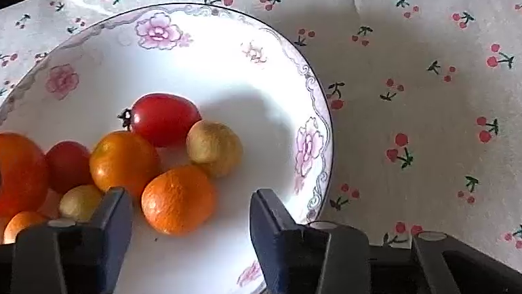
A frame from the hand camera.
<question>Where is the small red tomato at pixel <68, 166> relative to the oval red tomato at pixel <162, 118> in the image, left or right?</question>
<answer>left</answer>
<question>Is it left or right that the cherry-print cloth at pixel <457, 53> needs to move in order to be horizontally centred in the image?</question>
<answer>left</answer>
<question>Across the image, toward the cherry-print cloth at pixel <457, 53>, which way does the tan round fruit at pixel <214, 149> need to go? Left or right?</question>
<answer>right</answer>
